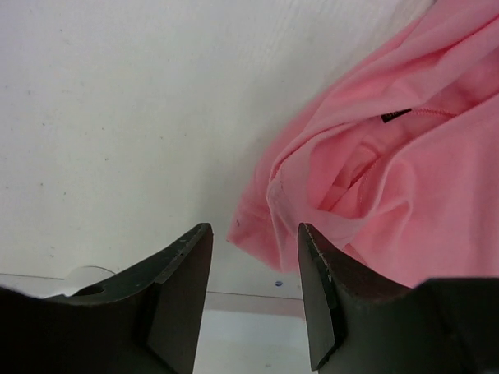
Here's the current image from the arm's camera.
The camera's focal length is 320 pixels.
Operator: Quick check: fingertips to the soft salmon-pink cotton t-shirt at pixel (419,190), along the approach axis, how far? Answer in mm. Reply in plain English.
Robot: In the gripper's forward direction, the gap from the tips to the soft salmon-pink cotton t-shirt at pixel (419,190) measures 34 millimetres.
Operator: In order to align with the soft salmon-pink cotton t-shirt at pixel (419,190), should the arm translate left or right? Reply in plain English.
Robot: The soft salmon-pink cotton t-shirt at pixel (419,190) is positioned to the gripper's right.
